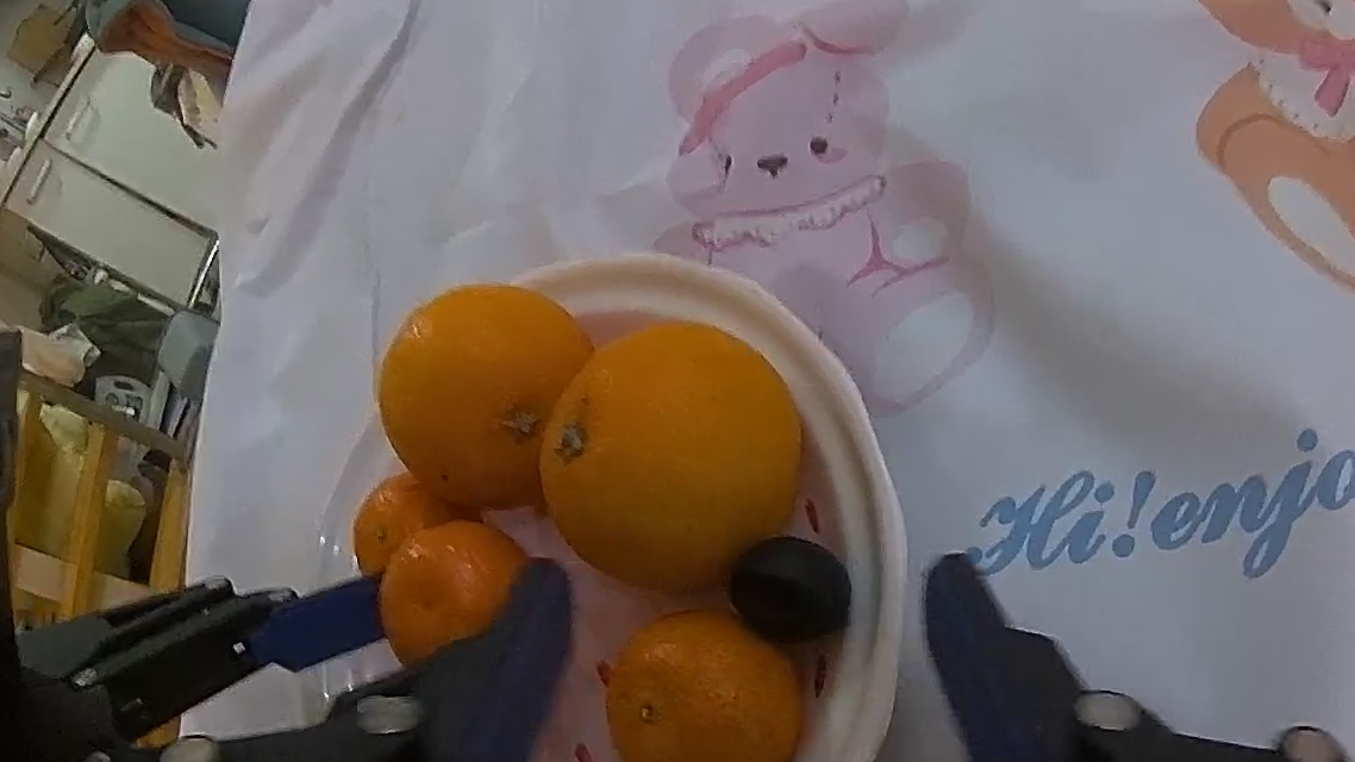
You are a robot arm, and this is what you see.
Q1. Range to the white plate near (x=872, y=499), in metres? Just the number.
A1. 0.147

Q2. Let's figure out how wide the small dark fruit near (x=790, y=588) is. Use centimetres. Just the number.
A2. 2.5

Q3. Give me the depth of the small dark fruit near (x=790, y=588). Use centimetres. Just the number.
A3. 14.2

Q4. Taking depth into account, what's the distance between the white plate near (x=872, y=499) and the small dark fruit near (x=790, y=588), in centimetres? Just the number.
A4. 2.5

